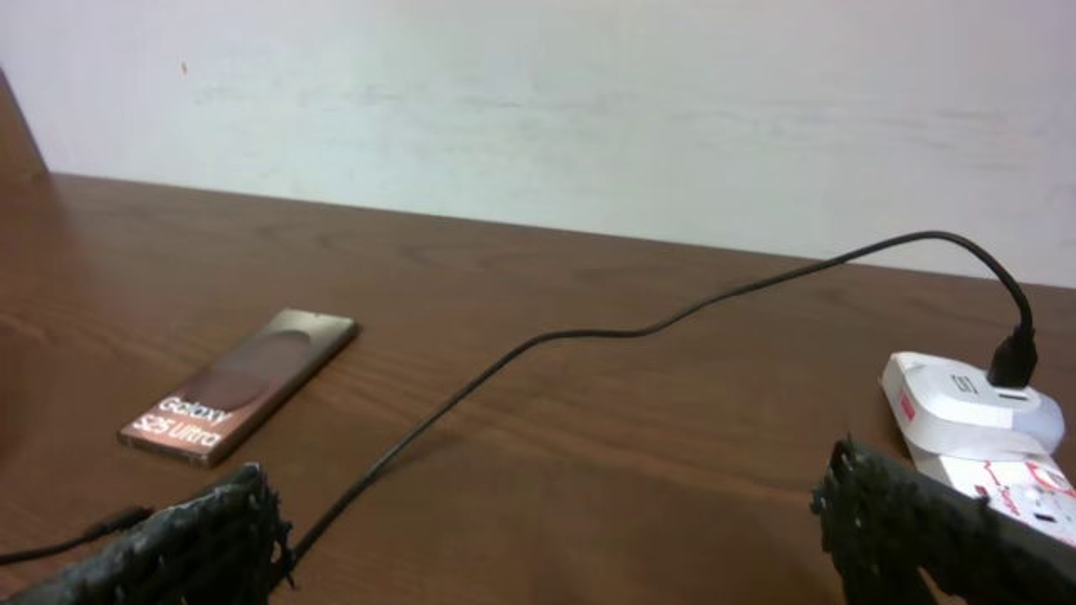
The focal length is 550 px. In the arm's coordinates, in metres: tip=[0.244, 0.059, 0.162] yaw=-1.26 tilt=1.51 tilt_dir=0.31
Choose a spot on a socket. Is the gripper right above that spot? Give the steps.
Socket: pixel (984, 427)
Spot straight below the gripper: below the picture
Offset right in the picture ≈ 0.233 m
Offset up in the picture ≈ 0.152 m
Picture right, in the arm's axes = (cos(yaw), sin(yaw)) = (cos(-1.26), sin(-1.26)) = (0.306, -0.952)
Picture up, in the arm's axes = (-sin(yaw), cos(yaw)) = (0.952, 0.306)
Move = offset right * picture right + offset up * picture up = 0.233 * (0.306, -0.952) + 0.152 * (0.952, 0.306) = (0.216, -0.175) m
New position = tip + move = (0.244, 0.059) + (0.216, -0.175) = (0.460, -0.116) m
Distance to move = sqrt(0.216^2 + (-0.175)^2) = 0.278 m
Lined up (within 0.02 m)? 0.278 >= 0.02, so no
